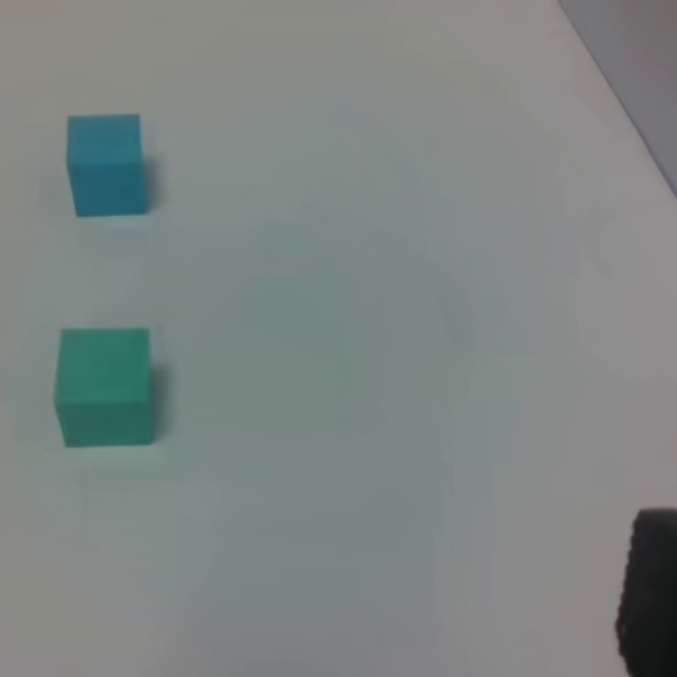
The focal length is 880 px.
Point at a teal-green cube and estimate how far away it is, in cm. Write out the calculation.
Pixel: (104, 365)
Edges: (101, 329), (104, 444)
Span in pixels = √((104 − 101)² + (444 − 329)²) = 115 px
Real span ≈ 5.4 cm
Distance = focal length × real span ÷ span in pixels = 880 × 5.4 ÷ 115 = 41.3 cm
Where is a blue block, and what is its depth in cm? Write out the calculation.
Pixel: (104, 143)
Edges: (100, 116), (110, 214)
Span in pixels = √((110 − 100)² + (214 − 116)²) = 99 px
Real span ≈ 5.4 cm
Distance = focal length × real span ÷ span in pixels = 880 × 5.4 ÷ 99 = 48.0 cm
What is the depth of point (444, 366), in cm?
45.3
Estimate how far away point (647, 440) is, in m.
0.431
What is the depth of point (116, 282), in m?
0.479
